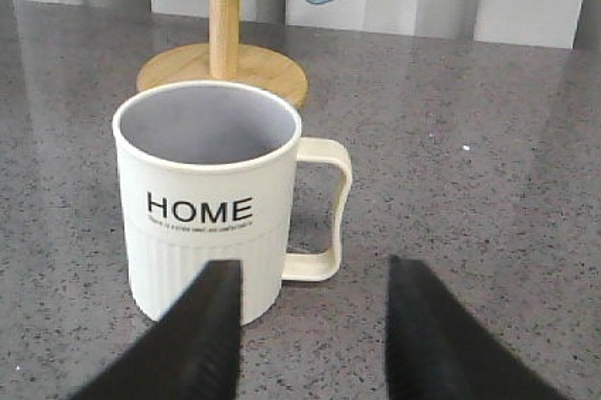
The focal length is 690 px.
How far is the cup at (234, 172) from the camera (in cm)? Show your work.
Physical size ≈ 11.6 cm
Edges: (224, 83), (251, 320)
Size in pixels = √((251 - 224)² + (320 - 83)²) = 239 px
Depth = focal length · physical size / size in pixels = 690 · 11.6 / 239 = 33.5 cm
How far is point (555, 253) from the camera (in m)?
0.41
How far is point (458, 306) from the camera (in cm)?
9.7
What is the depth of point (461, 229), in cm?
41.7
